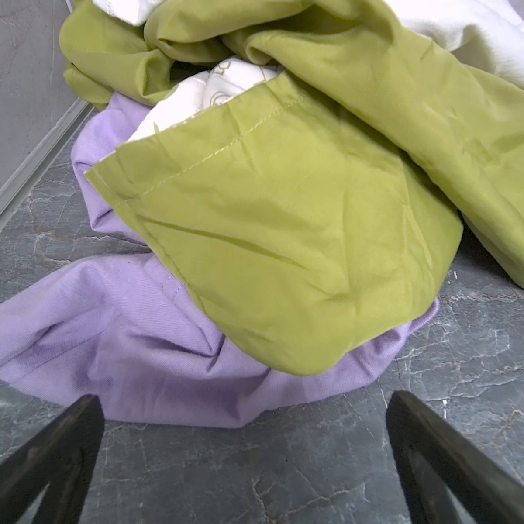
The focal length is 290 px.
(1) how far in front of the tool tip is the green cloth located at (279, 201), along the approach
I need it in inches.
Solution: 1.8 inches ahead.
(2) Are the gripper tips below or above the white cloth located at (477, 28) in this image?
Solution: The gripper tips appear below the white cloth located at (477, 28) in the image.
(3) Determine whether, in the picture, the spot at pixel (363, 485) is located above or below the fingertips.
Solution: The spot at pixel (363, 485) appears below the fingertips in the picture.
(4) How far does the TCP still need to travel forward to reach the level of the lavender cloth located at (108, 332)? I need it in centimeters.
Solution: 6.2 centimeters or so.
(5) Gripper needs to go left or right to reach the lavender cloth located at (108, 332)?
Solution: The lavender cloth located at (108, 332)? left.
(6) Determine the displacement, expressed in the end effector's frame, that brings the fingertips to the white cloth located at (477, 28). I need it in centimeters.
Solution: It's 13.5 centimeters right, 11.8 centimeters up and 13.9 centimeters forward in the gripper's frame.
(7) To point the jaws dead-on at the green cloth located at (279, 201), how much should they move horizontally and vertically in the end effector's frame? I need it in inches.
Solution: Shift 0.6 inches right and 2.1 inches up.
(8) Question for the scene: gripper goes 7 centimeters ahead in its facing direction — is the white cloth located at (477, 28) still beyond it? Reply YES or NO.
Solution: YES.
